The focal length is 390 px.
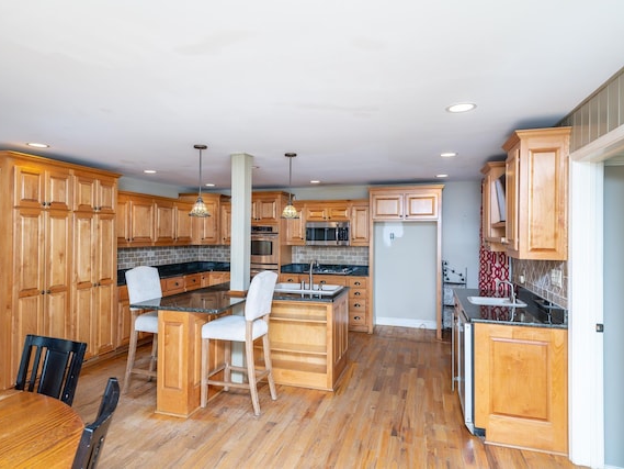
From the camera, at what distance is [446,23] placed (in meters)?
1.51

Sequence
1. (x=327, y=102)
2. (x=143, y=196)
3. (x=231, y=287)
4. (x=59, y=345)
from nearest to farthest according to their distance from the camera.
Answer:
(x=59, y=345) < (x=327, y=102) < (x=231, y=287) < (x=143, y=196)

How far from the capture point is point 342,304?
408 centimetres

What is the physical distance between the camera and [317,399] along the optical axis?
11.5 ft

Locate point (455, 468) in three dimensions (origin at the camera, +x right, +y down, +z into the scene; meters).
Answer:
(0.91, 1.48, 2.47)

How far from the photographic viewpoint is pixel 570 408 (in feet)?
8.41

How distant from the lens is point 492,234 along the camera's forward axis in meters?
3.84

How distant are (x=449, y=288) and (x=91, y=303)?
4.90 m

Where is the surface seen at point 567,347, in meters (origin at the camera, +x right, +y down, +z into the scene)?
(1.69, 0.75, 2.61)

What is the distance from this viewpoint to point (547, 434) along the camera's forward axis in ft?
8.71

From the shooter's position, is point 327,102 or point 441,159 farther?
point 441,159

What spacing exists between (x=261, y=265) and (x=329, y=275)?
114cm

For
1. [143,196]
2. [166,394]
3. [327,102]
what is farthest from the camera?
[143,196]

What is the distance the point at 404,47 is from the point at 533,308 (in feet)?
8.03

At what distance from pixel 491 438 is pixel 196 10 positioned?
3.13 meters

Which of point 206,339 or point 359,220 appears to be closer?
point 206,339

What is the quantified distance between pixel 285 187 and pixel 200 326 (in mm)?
3726

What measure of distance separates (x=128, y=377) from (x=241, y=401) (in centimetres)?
105

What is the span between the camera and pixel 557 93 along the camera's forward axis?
231cm

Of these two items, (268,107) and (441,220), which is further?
(441,220)

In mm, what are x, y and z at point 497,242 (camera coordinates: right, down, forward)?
(1768, 73, 3743)

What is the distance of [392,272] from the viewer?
249 inches

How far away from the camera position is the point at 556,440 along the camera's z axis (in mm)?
2639
